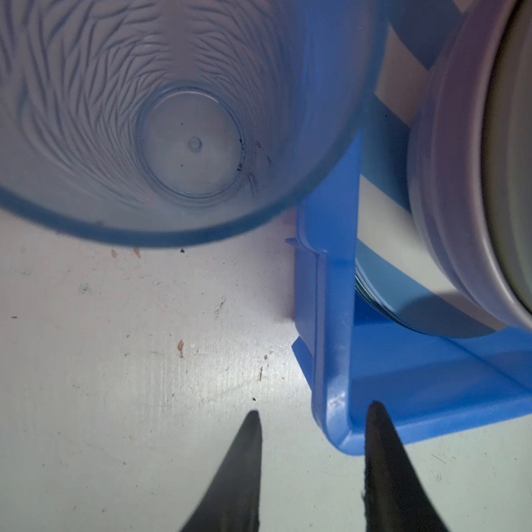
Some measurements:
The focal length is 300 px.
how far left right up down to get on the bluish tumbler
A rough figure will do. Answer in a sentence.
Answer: You point straight at the bluish tumbler after moving 0.08 m left and 0.08 m up.
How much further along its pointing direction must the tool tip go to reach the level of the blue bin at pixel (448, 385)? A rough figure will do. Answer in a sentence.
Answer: Measured along the approach axis, the fingertips are short of the blue bin by 0.04 m.
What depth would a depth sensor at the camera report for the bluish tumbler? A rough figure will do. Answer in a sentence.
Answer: Along the camera's viewing axis, the bluish tumbler is 0.17 m out.
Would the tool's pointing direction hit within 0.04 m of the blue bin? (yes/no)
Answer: no
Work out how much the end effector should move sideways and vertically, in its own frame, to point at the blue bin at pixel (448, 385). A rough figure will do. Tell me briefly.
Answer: Go 0.08 m right and 0.03 m down.
